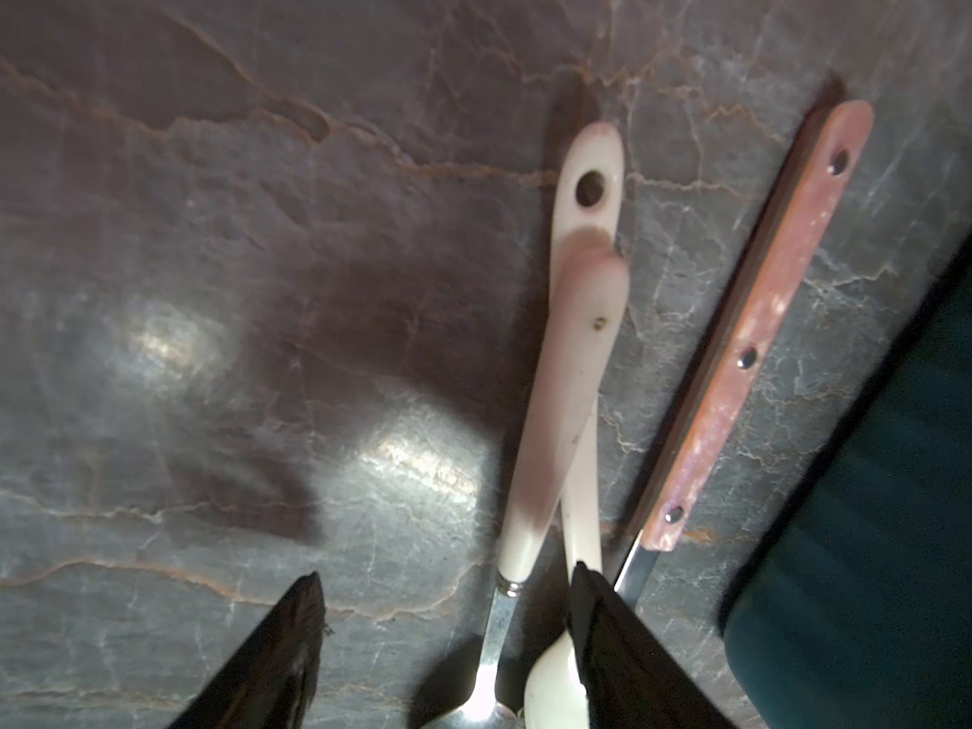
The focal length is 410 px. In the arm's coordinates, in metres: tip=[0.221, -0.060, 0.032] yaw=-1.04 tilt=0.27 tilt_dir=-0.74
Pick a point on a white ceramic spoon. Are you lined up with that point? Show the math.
White ceramic spoon: pixel (581, 223)
Where the gripper would land: (428, 525)
Error right in the picture ≈ 0.032 m
Error up in the picture ≈ 0.075 m
Picture right, in the arm's axes = (cos(yaw), sin(yaw)) = (cos(-1.04), sin(-1.04)) = (0.506, -0.862)
Picture up, in the arm's axes = (-sin(yaw), cos(yaw)) = (0.862, 0.506)
Move = error right × picture right + error up × picture up = 0.032 × (0.506, -0.862) + 0.075 × (0.862, 0.506) = (0.081, 0.010) m
New position = tip + move = (0.221, -0.060) + (0.081, 0.010) = (0.302, -0.050) m
Length of the move = √(0.081² + 0.010²) = 0.082 m
Lined up (within 0.02 m)? 0.082 ≥ 0.02, so no
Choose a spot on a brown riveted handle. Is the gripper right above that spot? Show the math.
Brown riveted handle: pixel (827, 145)
Where the gripper would land: (428, 525)
Error right in the picture ≈ 0.092 m
Error up in the picture ≈ 0.090 m
Picture right, in the arm's axes = (cos(yaw), sin(yaw)) = (cos(-1.04), sin(-1.04)) = (0.506, -0.862)
Picture up, in the arm's axes = (-sin(yaw), cos(yaw)) = (0.862, 0.506)
Move = error right × picture right + error up × picture up = 0.092 × (0.506, -0.862) + 0.090 × (0.862, 0.506) = (0.124, -0.034) m
New position = tip + move = (0.221, -0.060) + (0.124, -0.034) = (0.345, -0.094) m
Length of the move = √(0.124² + (-0.034)²) = 0.129 m
Lined up (within 0.02 m)? 0.129 ≥ 0.02, so no
